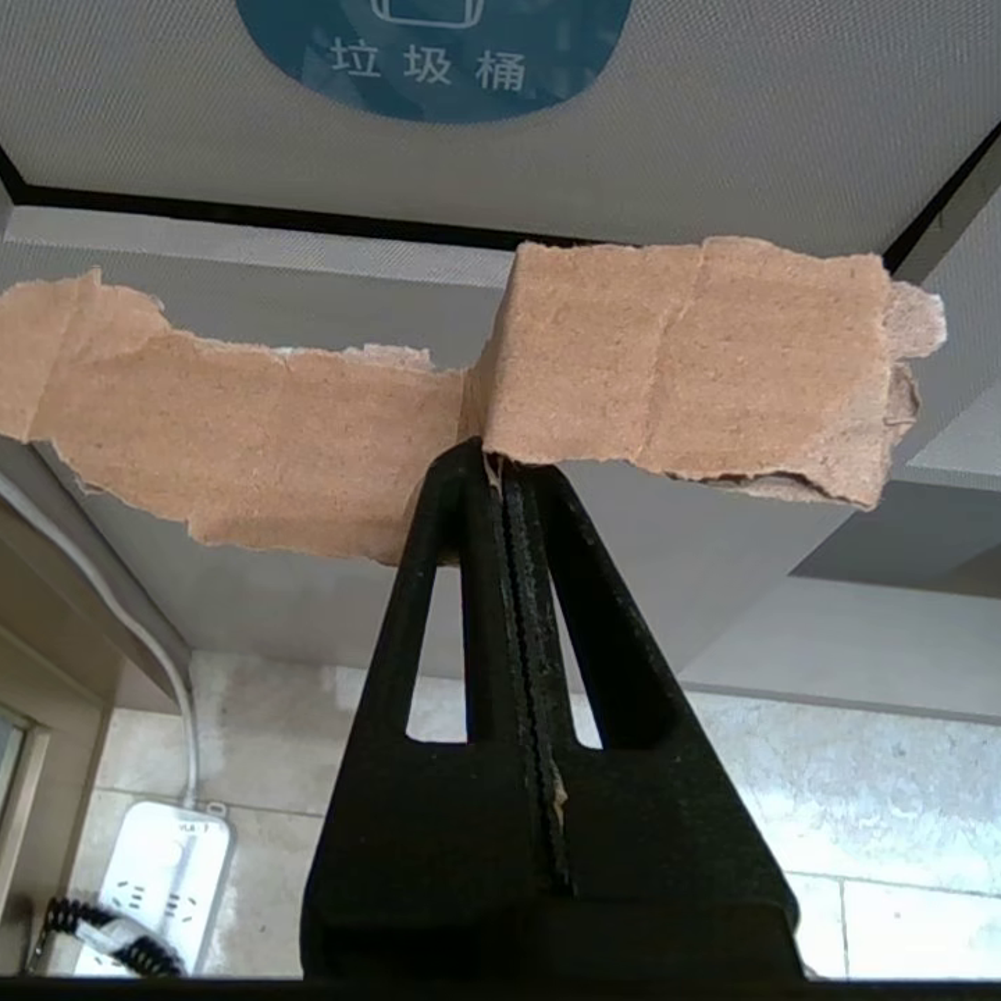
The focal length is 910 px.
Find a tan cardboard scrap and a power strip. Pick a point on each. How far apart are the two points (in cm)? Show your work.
Tan cardboard scrap: pixel (695, 363), depth ≈ 10.0 cm
Power strip: pixel (170, 857), depth ≈ 72.8 cm
Difference in the image plane ≈ 36.9 cm
Depth difference = 72.8 − 10.0 = 62.8 cm
Distance = √(difference in the image plane² + depth difference²) = √(36.9² + 62.8²) = 72.8 cm
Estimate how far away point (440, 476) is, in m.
0.113
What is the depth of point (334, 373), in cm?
13.2
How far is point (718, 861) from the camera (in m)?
0.072
